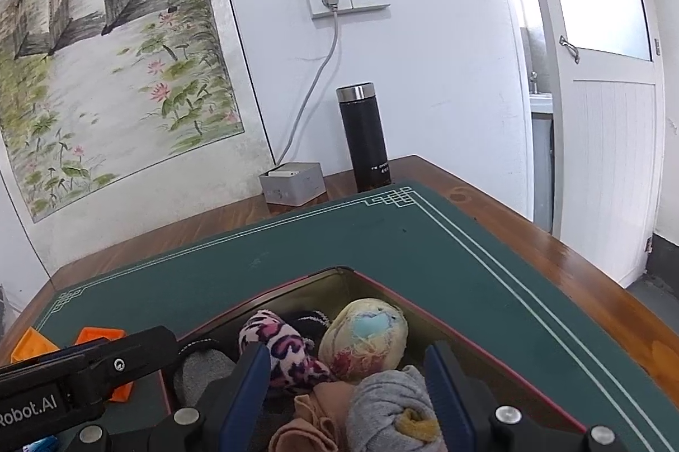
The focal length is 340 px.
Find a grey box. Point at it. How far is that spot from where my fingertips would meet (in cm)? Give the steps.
Where the fingertips would meet: at (348, 354), depth ~ 12.9 cm
Grey box: at (292, 185), depth ~ 60.0 cm
Ahead = object depth - fingertip depth = 60.0 - 12.9 = 47.1 cm
Right of the fingertips ~ -9.7 cm
Down from the fingertips ~ -17.1 cm
Straight-line distance = sqrt(ahead**2 + right**2 + down**2) = sqrt(47.1**2 + (-9.7)**2 + (-17.1)**2) = 51.0 cm
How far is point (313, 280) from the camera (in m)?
0.289
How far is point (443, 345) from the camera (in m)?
0.112
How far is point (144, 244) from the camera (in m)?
0.646
